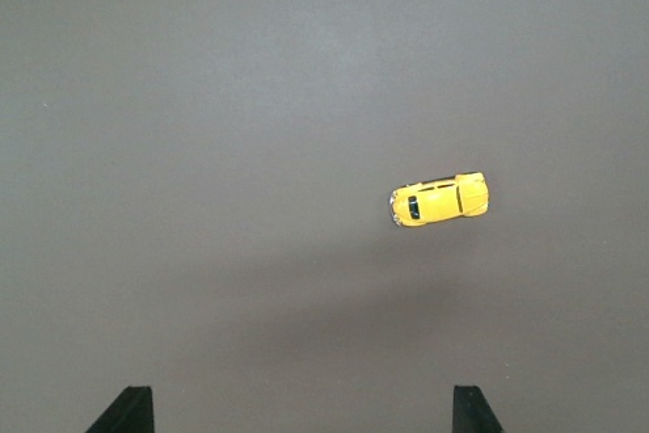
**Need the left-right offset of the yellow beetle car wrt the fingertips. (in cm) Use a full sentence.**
The arm's lateral step to align the jaws with the yellow beetle car is 13.9 centimeters to the right.

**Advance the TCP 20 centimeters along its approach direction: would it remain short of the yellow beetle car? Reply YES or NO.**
YES

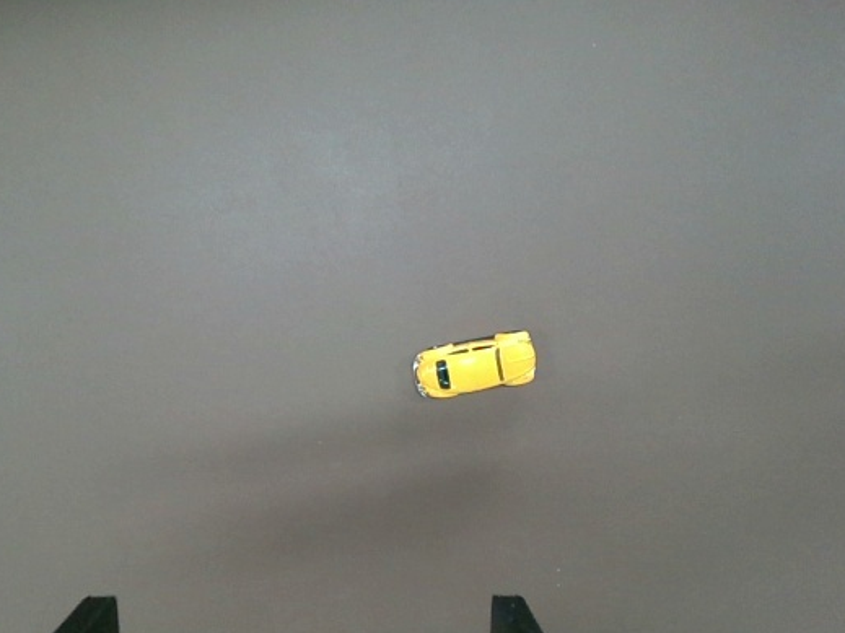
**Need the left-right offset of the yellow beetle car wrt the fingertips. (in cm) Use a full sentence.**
The arm's lateral step to align the jaws with the yellow beetle car is 14.5 centimeters to the right.

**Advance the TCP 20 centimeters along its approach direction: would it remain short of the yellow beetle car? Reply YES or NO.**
YES

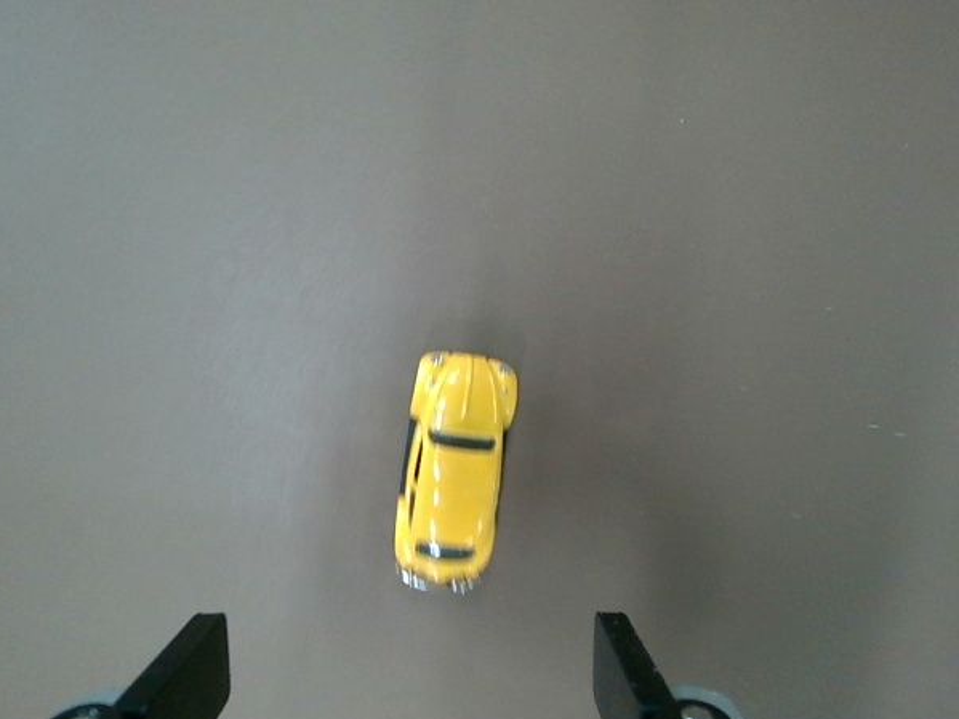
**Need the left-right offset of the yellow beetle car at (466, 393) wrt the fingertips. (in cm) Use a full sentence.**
The arm's lateral step to align the jaws with the yellow beetle car is 1.7 centimeters to the right.

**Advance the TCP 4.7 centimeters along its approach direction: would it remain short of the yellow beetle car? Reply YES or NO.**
YES

